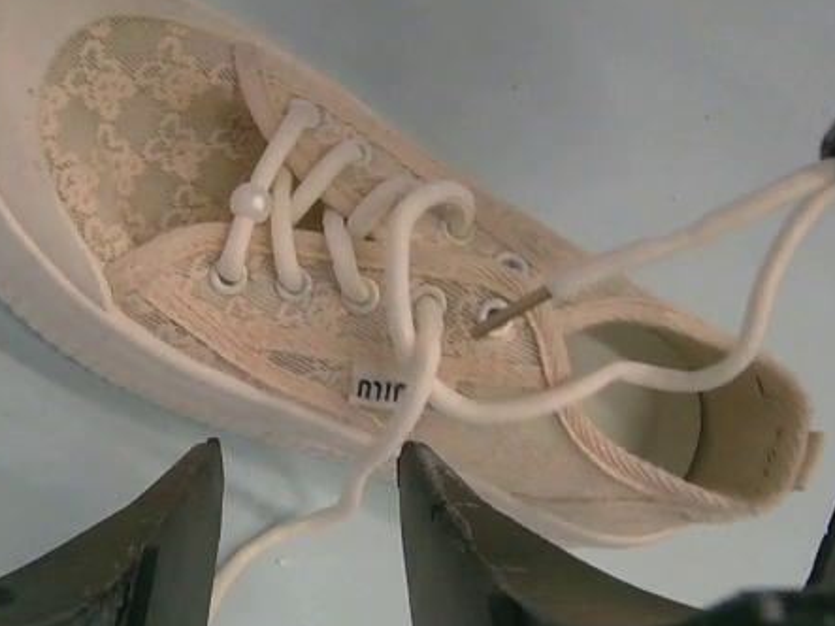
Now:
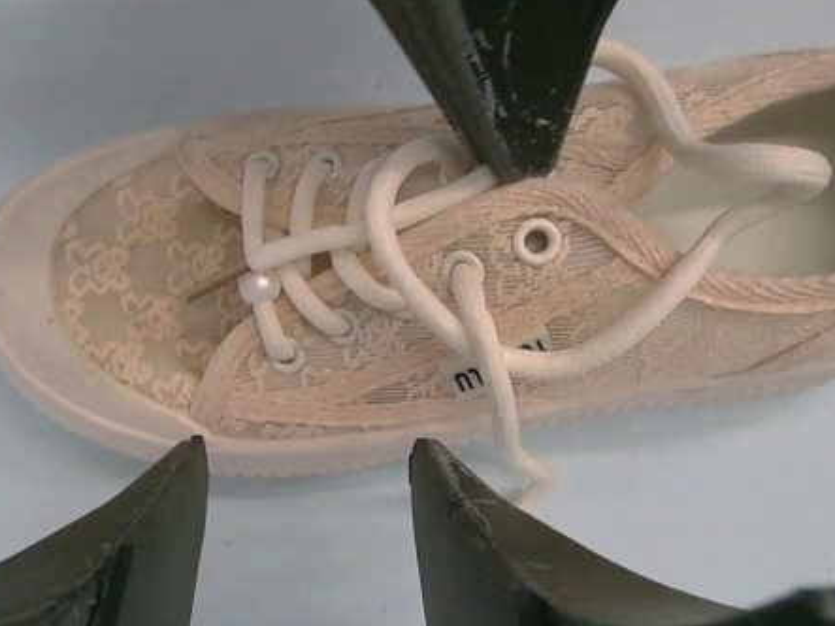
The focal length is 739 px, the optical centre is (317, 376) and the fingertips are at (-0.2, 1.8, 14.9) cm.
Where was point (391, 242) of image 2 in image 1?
[404, 246]
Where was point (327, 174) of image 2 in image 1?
[357, 159]
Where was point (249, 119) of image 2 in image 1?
[309, 71]
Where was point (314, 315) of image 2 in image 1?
[283, 259]
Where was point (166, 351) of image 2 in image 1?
[113, 200]
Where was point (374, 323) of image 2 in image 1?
[324, 298]
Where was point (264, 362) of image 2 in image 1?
[206, 270]
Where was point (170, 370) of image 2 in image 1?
[113, 218]
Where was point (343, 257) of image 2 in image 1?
[338, 231]
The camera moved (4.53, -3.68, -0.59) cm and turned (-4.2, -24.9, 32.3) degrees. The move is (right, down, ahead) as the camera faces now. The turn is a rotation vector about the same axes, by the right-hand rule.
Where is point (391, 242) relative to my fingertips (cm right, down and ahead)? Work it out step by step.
Same point in image 1: (404, 246)
Lens distortion: small
Without the rotation = (404, 246) rotated by (4.2, 24.9, -32.3) degrees = (636, 41)
Shift in x = 636 - 391 = 245 px
Pixels from centre = 636 - 317 = 319 px
Depth = (focal length · move right - pixels from centre · move ahead) / shift = (739 · 4.53 - 319 · (-0.59)) / 245 = (3347.67 - (-188.21)) / 245 = 3535.88 / 245 = 14.4 cm
Right of the camera = (x - centre x) · depth / focal length = (391 - 317) · 14.4 / 739 = 1.4 cm
Down from the camera = (y - centre y) · depth / focal length = (242 - 376) · 14.4 / 739 = -2.6 cm
Offset = (right, down, depth) - fingertips = (1.4, -2.6, 14.4) - (-0.2, 1.8, 14.9) = (1.6, -4.4, -0.5) cm
Between the fingers? no
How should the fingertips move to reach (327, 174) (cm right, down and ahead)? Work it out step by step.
Same point in image 1: (357, 159)
Lens distortion: small
Without the rotation = (357, 159) rotated by (4.2, 24.9, -32.3) degrees = (533, -2)
Shift in x = 533 - 327 = 206 px
Pixels from centre = 533 - 317 = 216 px
Depth = (focal length · move right - pixels from centre · move ahead) / shift = (739 · 4.53 - 216 · (-0.59)) / 206 = (3347.67 - (-127.44)) / 206 = 3475.11 / 206 = 16.9 cm
Right of the camera = (x - centre x) · depth / focal length = (327 - 317) · 16.9 / 739 = 0.2 cm
Down from the camera = (y - centre y) · depth / focal length = (174 - 376) · 16.9 / 739 = -4.6 cm
Offset = (right, down, depth) - fingertips = (0.2, -4.6, 16.9) - (-0.2, 1.8, 14.9) = (0.4, -6.4, 2.0) cm
Between the fingers? no
